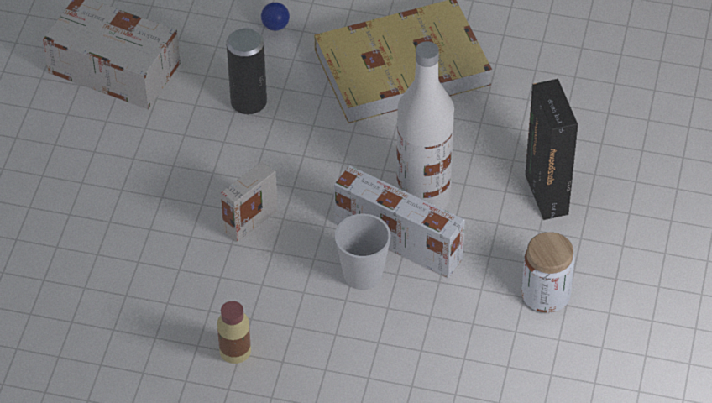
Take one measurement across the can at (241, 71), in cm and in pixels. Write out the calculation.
True size ≈ 5.1 cm
Edge pixels: (228, 72), (264, 70)
Size in pixels = sqrt((264 - 228)^2 + (72 - 70)^2) = 36 px
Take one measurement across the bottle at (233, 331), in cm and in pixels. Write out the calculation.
True size ≈ 4.2 cm
Edge pixels: (217, 333), (249, 330)
Size in pixels = sqrt((249 - 217)^2 + (333 - 330)^2) = 32 px
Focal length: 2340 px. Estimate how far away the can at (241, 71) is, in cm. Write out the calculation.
Depth = focal length * true size / size in pixels = 2340 * 5.1 / 36 = 331.5 cm
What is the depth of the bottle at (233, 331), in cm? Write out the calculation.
Depth = focal length * true size / size in pixels = 2340 * 4.2 / 32 = 307.1 cm
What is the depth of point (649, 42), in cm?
346.1
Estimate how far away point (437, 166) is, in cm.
318.1
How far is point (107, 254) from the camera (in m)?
3.220
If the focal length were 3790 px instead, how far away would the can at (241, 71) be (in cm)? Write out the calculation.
Depth = focal length * true size / size in pixels = 3790 * 5.1 / 36 = 536.9 cm
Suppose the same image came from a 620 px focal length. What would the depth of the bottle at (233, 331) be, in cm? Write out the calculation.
Depth = focal length * true size / size in pixels = 620 * 4.2 / 32 = 81.4 cm
